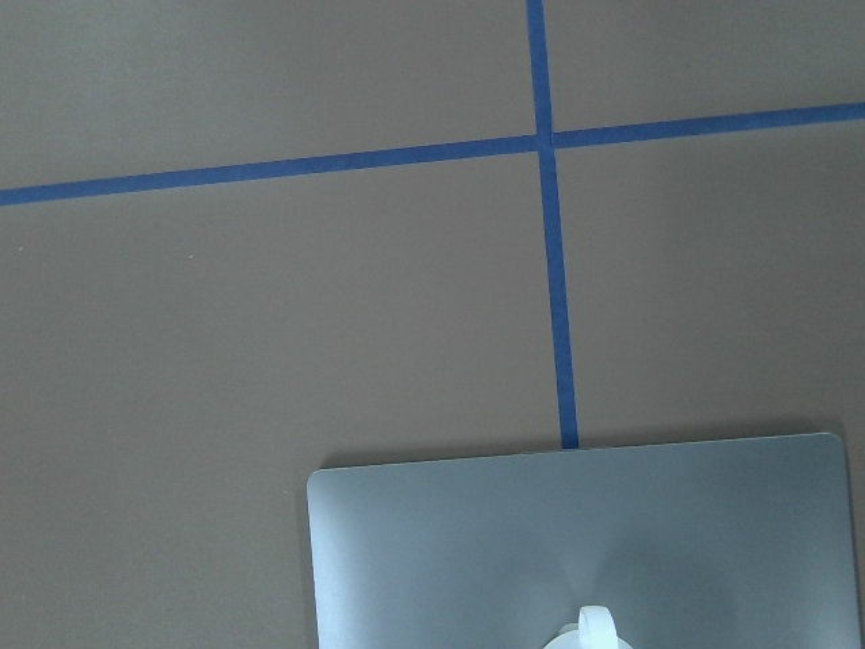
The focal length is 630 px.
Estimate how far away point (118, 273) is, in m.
0.388
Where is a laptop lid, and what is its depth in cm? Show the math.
Pixel: (542, 540)
Endpoints: (313, 575), (851, 539)
Apparent size = √((851 - 313)² + (575 - 539)²) = 539 px
Real size ≈ 30.4 cm
Distance from the camera = focal length × real size / apparent size = 630 × 30.4 / 539 = 35.5 cm
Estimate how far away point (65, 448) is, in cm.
39.0
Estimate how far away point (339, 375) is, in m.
0.377
